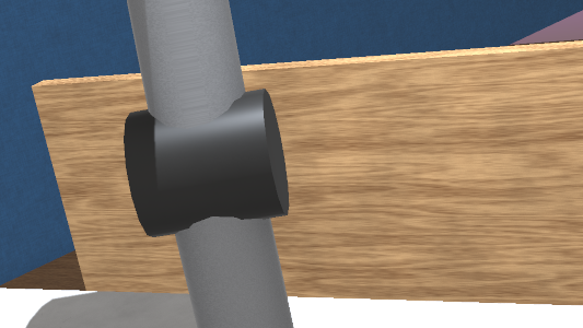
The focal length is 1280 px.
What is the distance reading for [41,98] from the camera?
4.296 ft

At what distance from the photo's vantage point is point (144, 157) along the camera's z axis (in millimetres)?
699

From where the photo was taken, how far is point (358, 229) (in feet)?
3.92

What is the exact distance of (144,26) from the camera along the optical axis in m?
0.70

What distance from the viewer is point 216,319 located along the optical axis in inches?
28.86

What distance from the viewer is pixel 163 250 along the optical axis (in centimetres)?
130.9

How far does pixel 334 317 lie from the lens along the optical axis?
95.3cm

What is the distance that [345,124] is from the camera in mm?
1159

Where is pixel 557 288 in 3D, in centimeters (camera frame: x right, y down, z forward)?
(23.2, 10.8, 112.3)

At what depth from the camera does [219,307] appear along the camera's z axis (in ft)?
2.39
